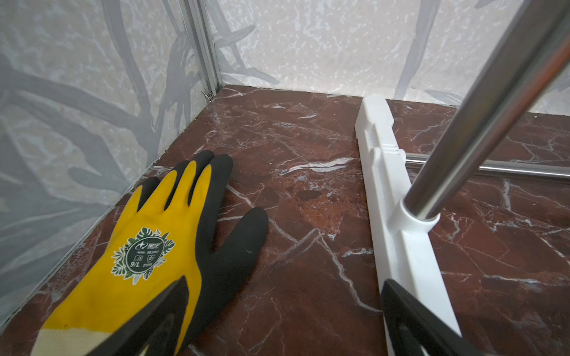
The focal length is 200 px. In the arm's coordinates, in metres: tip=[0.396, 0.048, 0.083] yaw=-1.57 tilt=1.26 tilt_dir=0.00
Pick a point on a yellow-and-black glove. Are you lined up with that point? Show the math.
Yellow-and-black glove: pixel (159, 251)
Going straight down, the gripper lands at: (285, 325)
Error right in the image: about -0.098 m
Error up in the image: about 0.041 m
Image right, in the arm's axes = (cos(yaw), sin(yaw)) = (cos(-1.57), sin(-1.57)) = (0.001, -1.000)
Image up, in the arm's axes = (-sin(yaw), cos(yaw)) = (1.000, 0.001)
Move = error right * image right + error up * image up = -0.098 * (0.001, -1.000) + 0.041 * (1.000, 0.001) = (0.041, 0.098) m
Target = tip + move = (0.396, 0.048) + (0.041, 0.098) = (0.437, 0.146) m
Distance to move = sqrt(0.041^2 + 0.098^2) = 0.106 m
Lined up (within 0.02 m)? 0.106 >= 0.02, so no
